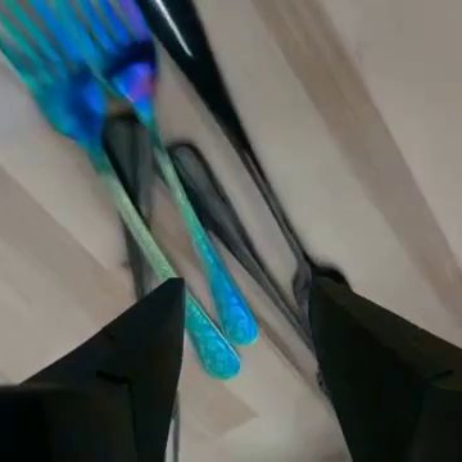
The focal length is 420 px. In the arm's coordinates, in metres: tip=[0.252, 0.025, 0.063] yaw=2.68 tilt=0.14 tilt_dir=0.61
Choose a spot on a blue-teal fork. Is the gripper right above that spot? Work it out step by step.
Blue-teal fork: at (63, 84)
Where the gripper would land: (256, 190)
Gap right in the picture: about -0.073 m
Gap up in the picture: about 0.043 m
Picture right, in the arm's axes = (cos(yaw), sin(yaw)) = (cos(2.68), sin(2.68)) = (-0.895, 0.445)
Picture up, in the arm's axes = (-sin(yaw), cos(yaw)) = (-0.445, -0.895)
Move = gap right * picture right + gap up * picture up = -0.073 * (-0.895, 0.445) + 0.043 * (-0.445, -0.895) = (0.046, -0.071) m
New position = tip + move = (0.252, 0.025) + (0.046, -0.071) = (0.298, -0.046) m
Distance to move = sqrt(0.046^2 + (-0.071)^2) = 0.085 m
Lined up (within 0.02 m)? 0.085 >= 0.02, so no
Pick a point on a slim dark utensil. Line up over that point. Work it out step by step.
Slim dark utensil: at (181, 27)
Where the gripper would land: (256, 190)
Gap right in the picture: about -0.029 m
Gap up in the picture: about 0.063 m
Picture right, in the arm's axes = (cos(yaw), sin(yaw)) = (cos(2.68), sin(2.68)) = (-0.895, 0.445)
Picture up, in the arm's axes = (-sin(yaw), cos(yaw)) = (-0.445, -0.895)
Move = gap right * picture right + gap up * picture up = -0.029 * (-0.895, 0.445) + 0.063 * (-0.445, -0.895) = (-0.002, -0.069) m
New position = tip + move = (0.252, 0.025) + (-0.002, -0.069) = (0.250, -0.044) m
Distance to move = sqrt((-0.002)^2 + (-0.069)^2) = 0.069 m
Lined up already (within 0.02 m)? 0.069 >= 0.02, so no
